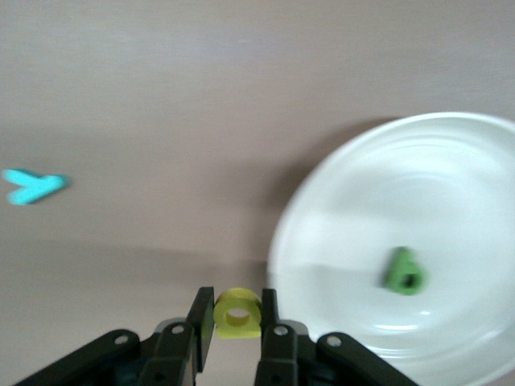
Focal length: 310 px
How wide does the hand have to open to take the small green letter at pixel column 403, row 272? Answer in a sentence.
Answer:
Width-wise, the small green letter at pixel column 403, row 272 comes in at 1.0 inches.
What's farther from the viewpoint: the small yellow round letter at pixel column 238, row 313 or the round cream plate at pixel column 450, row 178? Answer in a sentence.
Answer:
Of the small yellow round letter at pixel column 238, row 313 and the round cream plate at pixel column 450, row 178, the more distant from the viewpoint is the round cream plate.
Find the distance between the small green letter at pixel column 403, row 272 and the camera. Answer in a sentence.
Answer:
The distance from the camera to the small green letter at pixel column 403, row 272 comes out to 8.2 inches.
